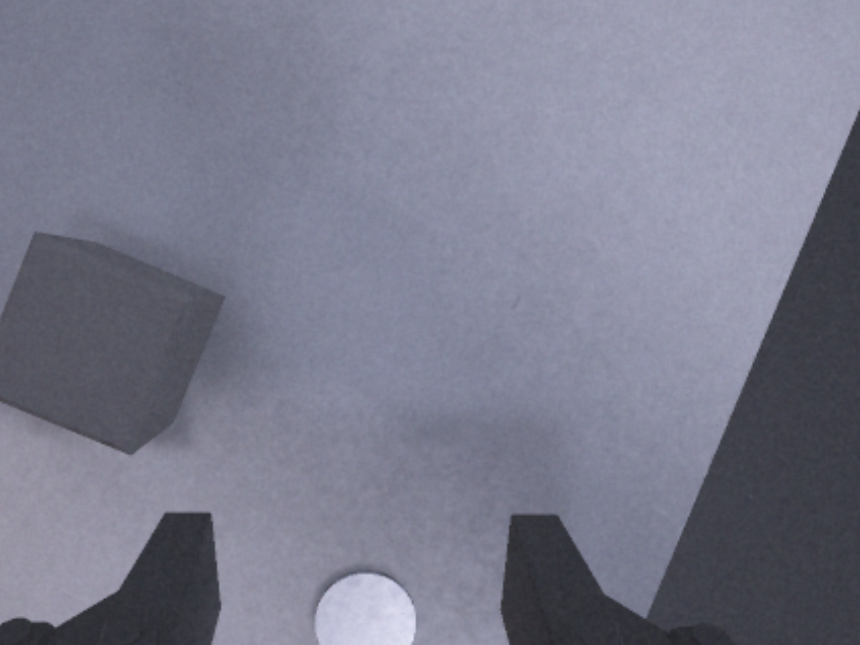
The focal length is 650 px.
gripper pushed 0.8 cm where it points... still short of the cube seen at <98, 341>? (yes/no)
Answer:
yes
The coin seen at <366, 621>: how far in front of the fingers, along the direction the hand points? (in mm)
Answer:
25 mm
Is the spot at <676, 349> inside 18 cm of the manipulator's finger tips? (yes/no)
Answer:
yes
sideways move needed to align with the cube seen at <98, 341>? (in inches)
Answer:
left by 2.0 in
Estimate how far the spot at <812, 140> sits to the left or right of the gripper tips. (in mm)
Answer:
right by 107 mm
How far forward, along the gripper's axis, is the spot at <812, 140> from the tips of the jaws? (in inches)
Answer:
2.6 in
